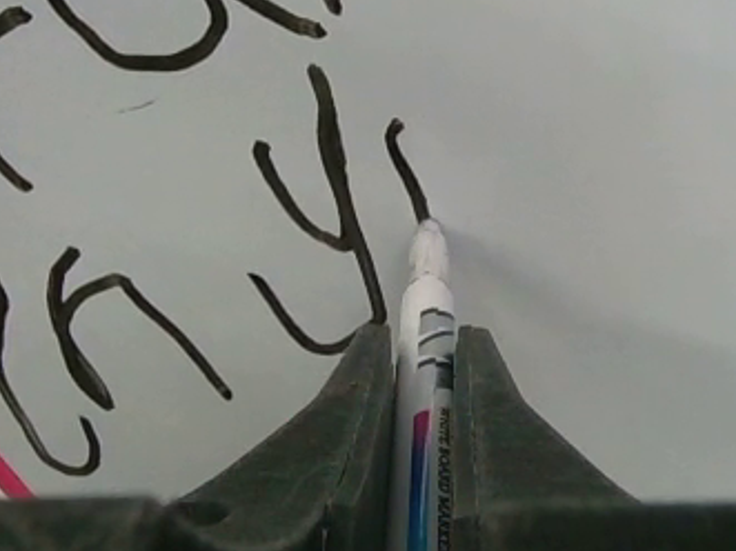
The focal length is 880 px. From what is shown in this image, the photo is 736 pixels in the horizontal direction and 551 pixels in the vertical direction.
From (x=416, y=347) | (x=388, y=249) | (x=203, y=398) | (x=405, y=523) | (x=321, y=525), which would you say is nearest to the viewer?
(x=321, y=525)

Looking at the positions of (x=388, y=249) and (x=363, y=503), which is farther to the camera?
(x=388, y=249)

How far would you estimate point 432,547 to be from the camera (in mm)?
104

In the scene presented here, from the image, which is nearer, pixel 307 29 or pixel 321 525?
pixel 321 525

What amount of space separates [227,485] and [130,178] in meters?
0.118

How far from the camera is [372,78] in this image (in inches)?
6.91

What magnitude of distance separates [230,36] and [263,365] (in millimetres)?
80

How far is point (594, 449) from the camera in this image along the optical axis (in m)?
0.220

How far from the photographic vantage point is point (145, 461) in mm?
234

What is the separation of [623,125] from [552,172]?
0.058 ft

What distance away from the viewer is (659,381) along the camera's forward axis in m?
0.208

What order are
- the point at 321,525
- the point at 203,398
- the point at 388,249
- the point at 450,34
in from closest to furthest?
the point at 321,525 → the point at 450,34 → the point at 388,249 → the point at 203,398

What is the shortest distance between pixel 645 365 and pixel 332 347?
0.247ft

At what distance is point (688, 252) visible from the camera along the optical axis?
18.9 cm

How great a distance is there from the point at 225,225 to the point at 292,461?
0.110 m

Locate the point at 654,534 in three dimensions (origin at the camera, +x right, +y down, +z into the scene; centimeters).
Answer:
(1.1, 1.0, 3.3)

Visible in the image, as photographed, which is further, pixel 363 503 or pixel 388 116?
pixel 388 116

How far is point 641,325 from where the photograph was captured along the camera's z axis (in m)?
0.200

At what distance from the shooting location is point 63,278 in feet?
0.677

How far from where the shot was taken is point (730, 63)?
0.548 feet

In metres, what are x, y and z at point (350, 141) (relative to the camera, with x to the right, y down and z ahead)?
(-0.003, -0.028, 0.183)

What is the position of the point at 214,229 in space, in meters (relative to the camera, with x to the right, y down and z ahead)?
(-0.033, -0.010, 0.196)

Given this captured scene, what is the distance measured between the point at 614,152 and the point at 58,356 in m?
0.139
